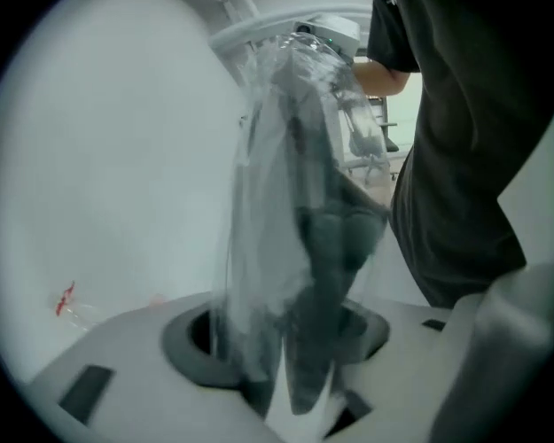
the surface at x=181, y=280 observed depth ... 33.3 cm
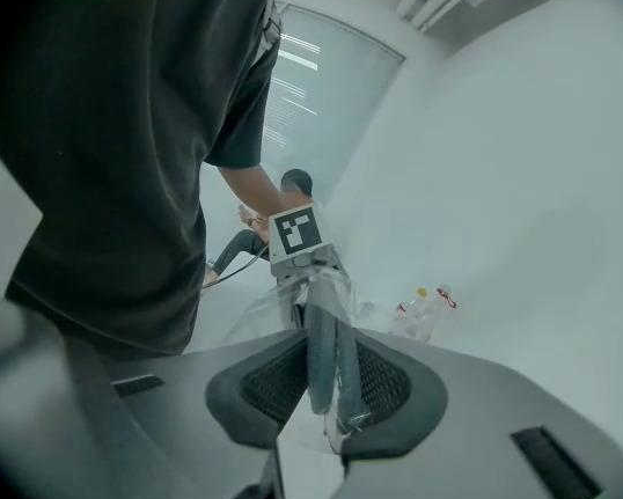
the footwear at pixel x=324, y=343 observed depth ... 9.3 cm
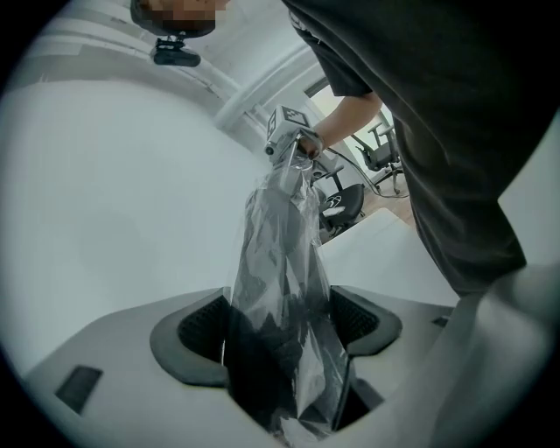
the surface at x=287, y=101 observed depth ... 155.8 cm
